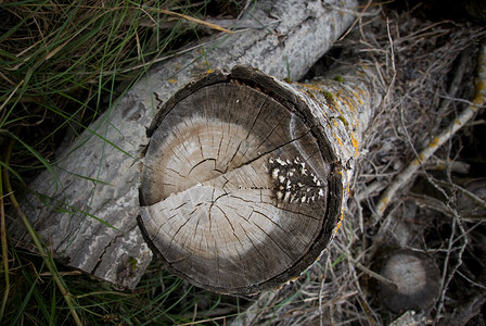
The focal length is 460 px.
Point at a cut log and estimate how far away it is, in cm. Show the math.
Position in the image: (250, 175)
Edge pixels: (163, 262), (356, 73)
Span in pixels = sqrt((356 - 163)^2 + (262 - 73)^2) = 270 px
True span: about 33.8 cm
Depth = focal length * true span / span in pixels = 460 * 33.8 / 270 = 57.6 cm
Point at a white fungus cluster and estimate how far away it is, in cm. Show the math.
Position in the image: (294, 180)
Edge pixels: (268, 163), (320, 197)
Span in pixels = sqrt((320 - 268)^2 + (197 - 163)^2) = 62 px
True span: about 7.5 cm
Depth = focal length * true span / span in pixels = 460 * 7.5 / 62 = 55.6 cm
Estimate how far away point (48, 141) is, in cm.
81.4
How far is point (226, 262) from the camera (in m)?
0.593
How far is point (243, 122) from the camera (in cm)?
56.5
